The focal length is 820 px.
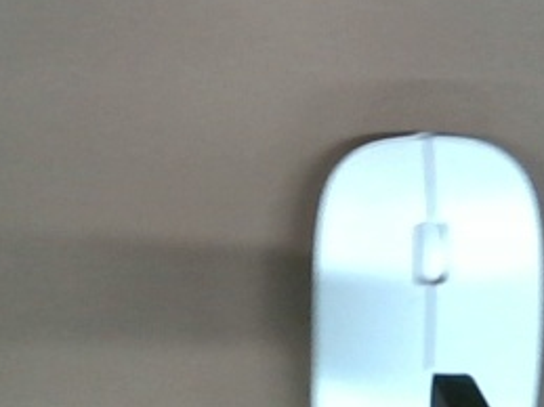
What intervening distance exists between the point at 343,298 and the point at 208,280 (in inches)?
1.65

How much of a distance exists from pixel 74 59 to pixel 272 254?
0.247 ft

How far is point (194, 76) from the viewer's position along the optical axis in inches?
8.25

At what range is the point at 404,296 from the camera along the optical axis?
20.7 centimetres

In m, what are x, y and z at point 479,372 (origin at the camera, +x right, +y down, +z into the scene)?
(0.052, 0.042, 0.212)

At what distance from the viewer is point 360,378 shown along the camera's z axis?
0.704 ft

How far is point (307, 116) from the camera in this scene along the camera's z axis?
0.699 feet

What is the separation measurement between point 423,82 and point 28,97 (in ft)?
0.341

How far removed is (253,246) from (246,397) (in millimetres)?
48

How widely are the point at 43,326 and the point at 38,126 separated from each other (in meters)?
0.060

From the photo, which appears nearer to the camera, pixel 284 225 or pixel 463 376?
pixel 463 376

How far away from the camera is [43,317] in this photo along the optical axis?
23.7cm

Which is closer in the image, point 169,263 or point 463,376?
point 463,376

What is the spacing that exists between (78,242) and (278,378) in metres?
0.070

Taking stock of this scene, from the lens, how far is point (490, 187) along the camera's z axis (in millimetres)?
203

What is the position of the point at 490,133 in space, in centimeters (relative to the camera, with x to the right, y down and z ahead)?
(5.7, -1.9, 21.3)

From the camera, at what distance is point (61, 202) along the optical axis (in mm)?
224

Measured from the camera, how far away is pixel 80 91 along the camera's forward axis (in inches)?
8.34

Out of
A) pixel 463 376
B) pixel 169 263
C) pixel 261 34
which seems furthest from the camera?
pixel 169 263

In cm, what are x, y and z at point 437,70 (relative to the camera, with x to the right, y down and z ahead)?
(4.2, -3.4, 20.8)

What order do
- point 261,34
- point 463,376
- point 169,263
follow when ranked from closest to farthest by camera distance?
point 463,376 → point 261,34 → point 169,263

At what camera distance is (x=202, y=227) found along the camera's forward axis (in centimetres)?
22.5
